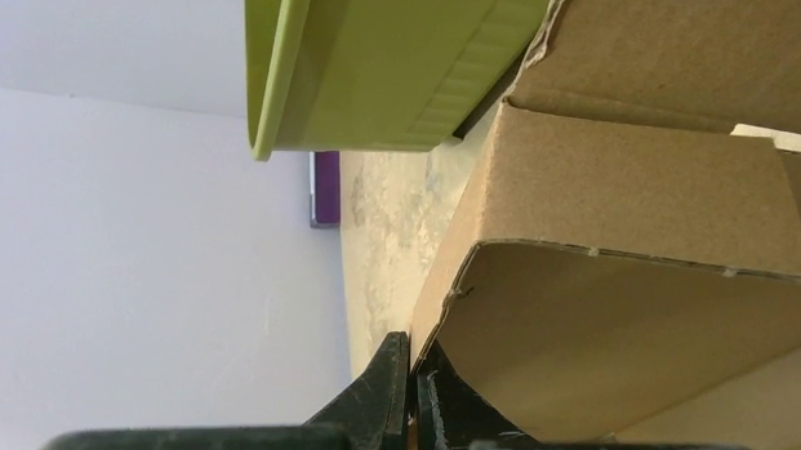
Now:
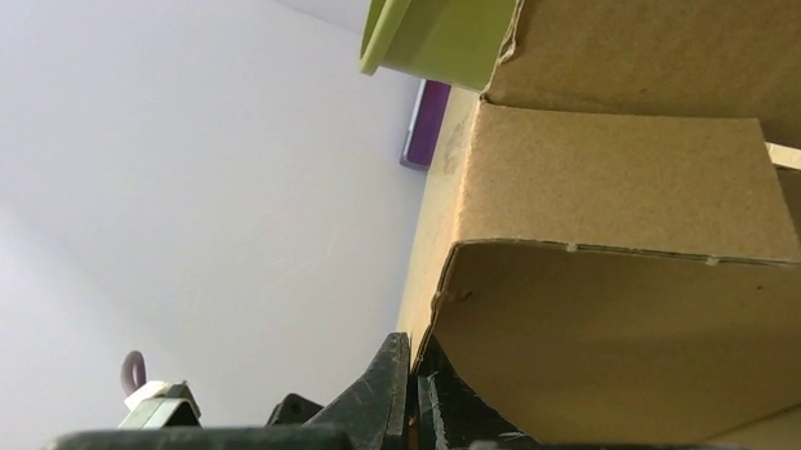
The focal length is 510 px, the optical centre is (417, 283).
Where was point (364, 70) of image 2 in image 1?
[258, 157]
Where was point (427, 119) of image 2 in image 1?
[325, 179]
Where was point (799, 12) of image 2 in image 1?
moved
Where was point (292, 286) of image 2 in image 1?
[237, 374]
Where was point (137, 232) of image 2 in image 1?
[60, 367]
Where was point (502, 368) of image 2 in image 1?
hidden
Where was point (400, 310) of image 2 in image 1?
[350, 365]
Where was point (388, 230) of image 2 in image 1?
[317, 292]
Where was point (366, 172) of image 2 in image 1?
[281, 243]
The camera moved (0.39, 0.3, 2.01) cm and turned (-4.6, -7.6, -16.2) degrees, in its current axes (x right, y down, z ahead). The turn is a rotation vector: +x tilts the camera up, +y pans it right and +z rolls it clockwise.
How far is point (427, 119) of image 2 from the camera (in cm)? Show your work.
Same point in image 1: (325, 179)
Lens distortion: small
With the camera's turn undone = (325, 179) rotated by (4.6, 7.6, 16.2) degrees = (430, 125)
Disparity in y = 125 - 119 = 6 px, too small to triangulate
Estimated depth ≈ 77.6 cm
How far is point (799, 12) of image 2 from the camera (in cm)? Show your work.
Same point in image 1: it moved, so can't triangulate
Estimated depth ≈ 8.2 cm
